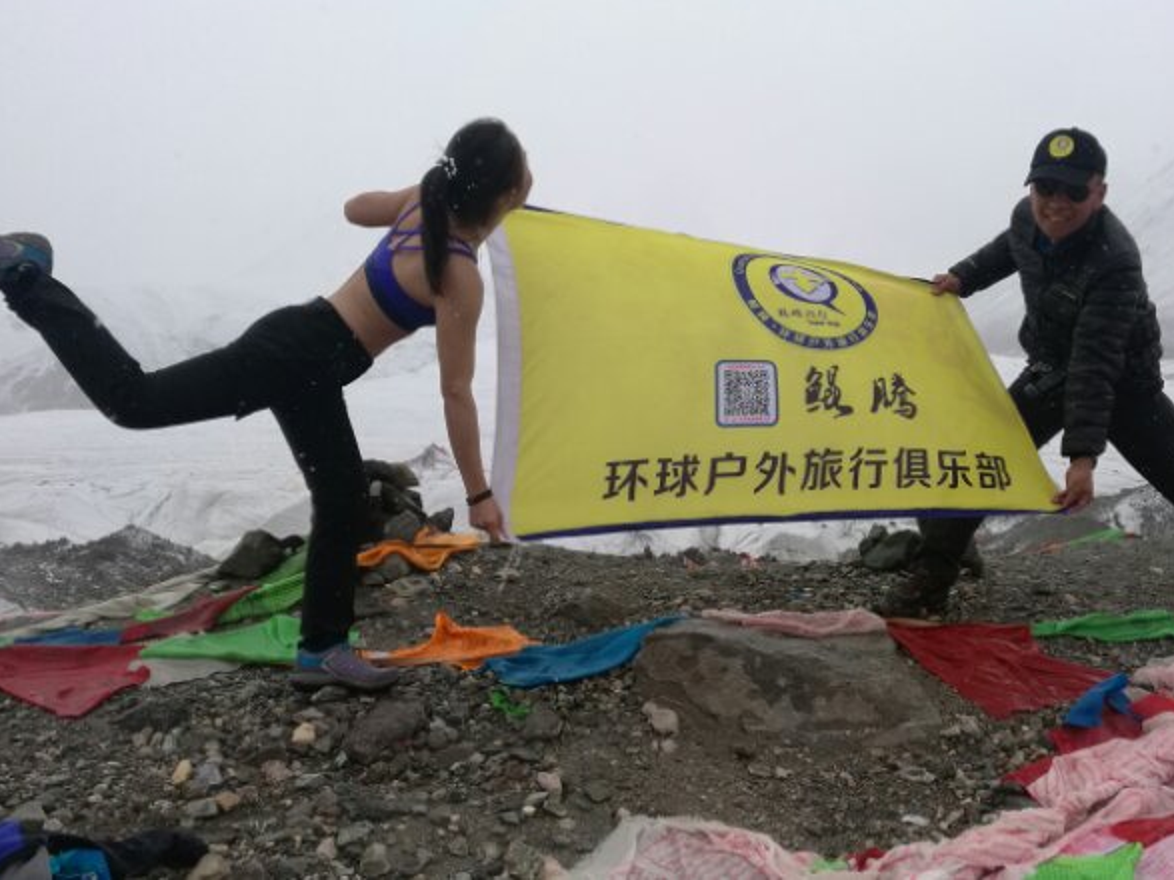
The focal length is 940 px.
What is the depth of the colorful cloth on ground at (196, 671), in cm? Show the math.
Opposite edges: (148, 675), (239, 666)
Real span ≈ 31.3 cm
Span in the image = sqrt((239 - 148)^2 + (675 - 666)^2) = 91 px
Depth = focal length * real span / span in the image = 940 * 31.3 / 91 = 323.3 cm
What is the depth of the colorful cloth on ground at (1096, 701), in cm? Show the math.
Opposite edges: (1062, 720), (1127, 692)
Real span ≈ 21.2 cm
Span in the image = sqrt((1127 - 1062)^2 + (720 - 692)^2) = 71 px
Depth = focal length * real span / span in the image = 940 * 21.2 / 71 = 280.7 cm
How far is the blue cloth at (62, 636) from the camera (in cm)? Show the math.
Opposite edges: (17, 641), (119, 640)
Real span ≈ 39.7 cm
Span in the image = sqrt((119 - 17)^2 + (641 - 640)^2) = 102 px
Depth = focal length * real span / span in the image = 940 * 39.7 / 102 = 365.9 cm
